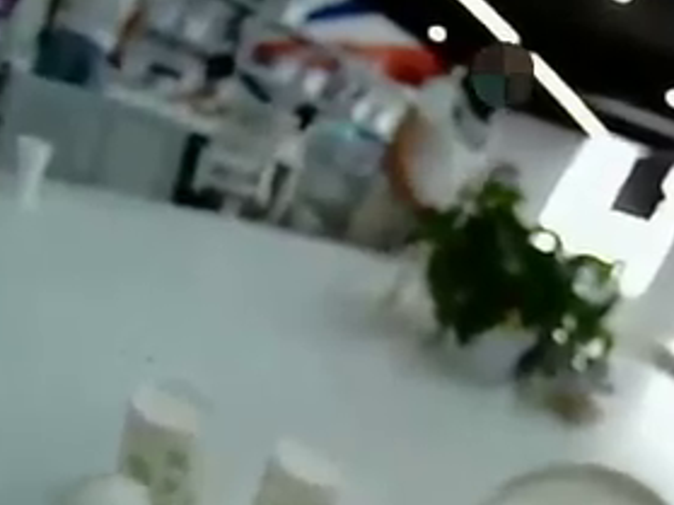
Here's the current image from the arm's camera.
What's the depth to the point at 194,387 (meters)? 0.492 meters
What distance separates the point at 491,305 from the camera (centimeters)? 77.0 centimeters
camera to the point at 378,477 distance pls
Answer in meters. 0.453 meters
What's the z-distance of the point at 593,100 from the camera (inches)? 190.9 inches
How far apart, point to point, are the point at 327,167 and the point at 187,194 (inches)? 34.4 inches
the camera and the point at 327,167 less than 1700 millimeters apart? nope
